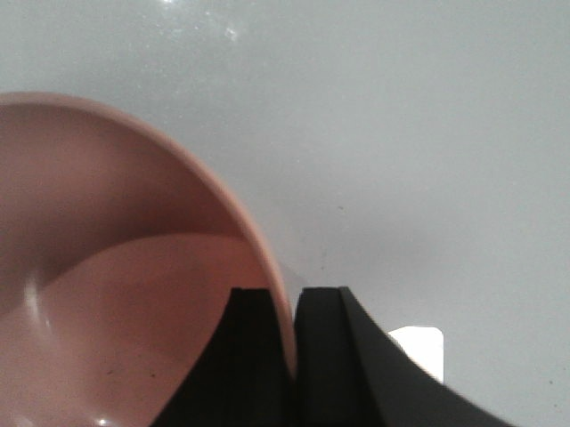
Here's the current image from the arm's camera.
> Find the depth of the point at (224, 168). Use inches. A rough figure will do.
8
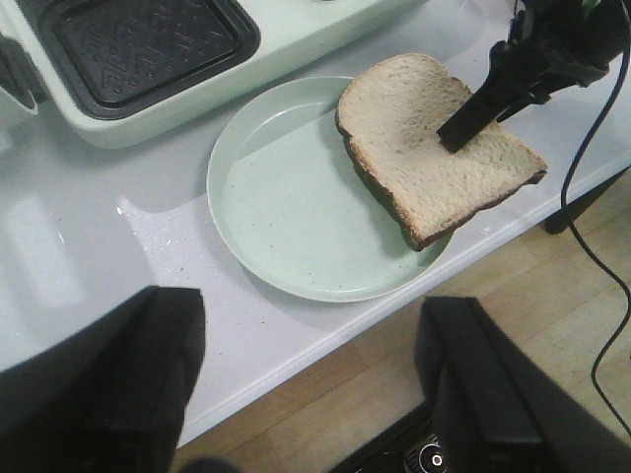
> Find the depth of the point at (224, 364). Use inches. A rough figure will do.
12
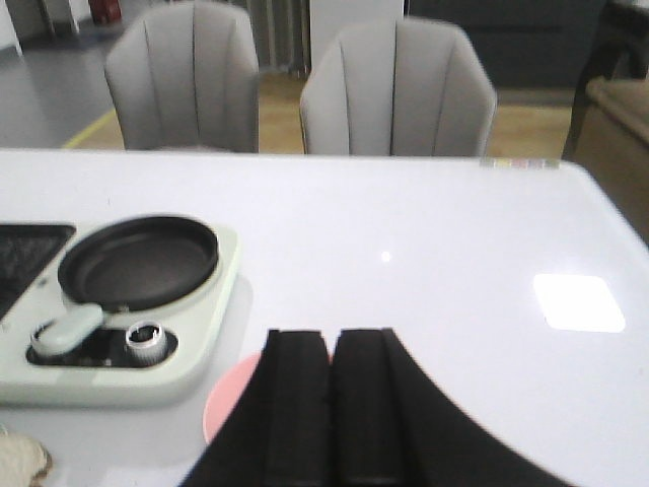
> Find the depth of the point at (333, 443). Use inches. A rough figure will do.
3
